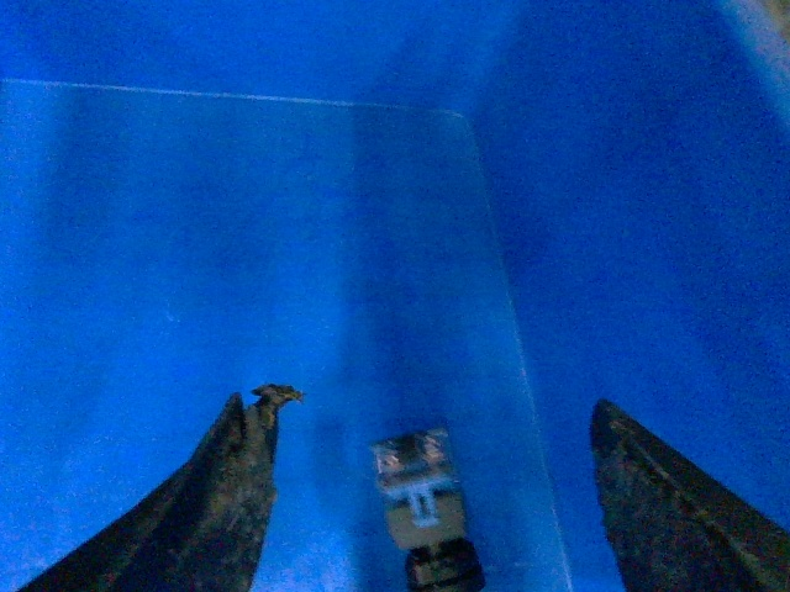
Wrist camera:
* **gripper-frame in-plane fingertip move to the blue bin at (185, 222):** left: 12.6 centimetres, then down: 3.0 centimetres
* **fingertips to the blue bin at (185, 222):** 22.6 centimetres
